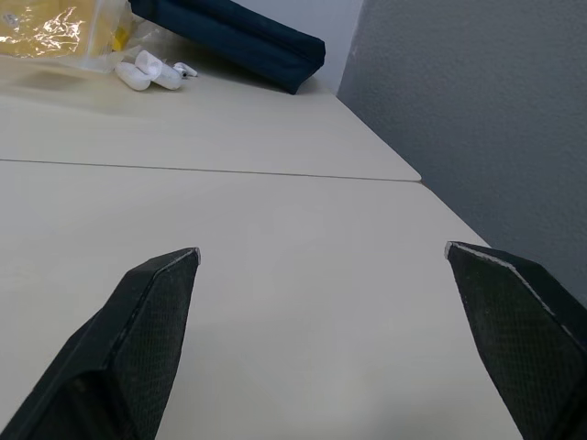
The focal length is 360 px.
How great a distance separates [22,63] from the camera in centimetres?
32.2

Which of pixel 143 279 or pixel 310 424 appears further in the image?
pixel 310 424

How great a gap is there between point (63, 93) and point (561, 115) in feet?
1.513

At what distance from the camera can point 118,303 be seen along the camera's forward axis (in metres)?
0.068

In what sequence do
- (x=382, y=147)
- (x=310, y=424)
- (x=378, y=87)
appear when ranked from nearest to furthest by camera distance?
(x=310, y=424), (x=382, y=147), (x=378, y=87)

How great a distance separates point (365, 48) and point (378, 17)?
0.050 m

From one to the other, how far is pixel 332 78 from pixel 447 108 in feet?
0.860

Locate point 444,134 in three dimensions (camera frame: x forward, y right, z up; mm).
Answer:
(480, 201, 116)

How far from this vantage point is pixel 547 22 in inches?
13.94

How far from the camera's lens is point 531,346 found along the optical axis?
6.8cm

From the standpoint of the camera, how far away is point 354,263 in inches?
8.11

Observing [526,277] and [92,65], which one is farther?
[92,65]

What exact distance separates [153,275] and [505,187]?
430 millimetres

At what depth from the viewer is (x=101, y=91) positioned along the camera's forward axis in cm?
31.9

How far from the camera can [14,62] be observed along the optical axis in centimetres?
31.9

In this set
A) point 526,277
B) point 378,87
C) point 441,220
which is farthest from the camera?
point 378,87

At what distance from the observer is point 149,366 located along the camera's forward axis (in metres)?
0.068

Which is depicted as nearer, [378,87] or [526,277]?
[526,277]

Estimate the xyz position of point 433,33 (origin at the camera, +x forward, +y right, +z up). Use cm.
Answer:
(48.7, 18.9, 25.7)

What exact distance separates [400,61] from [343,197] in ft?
1.229

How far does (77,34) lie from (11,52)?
5.6 cm

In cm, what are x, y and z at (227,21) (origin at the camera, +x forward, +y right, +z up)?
(39.6, -7.6, 22.2)

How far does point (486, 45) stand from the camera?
41.6cm
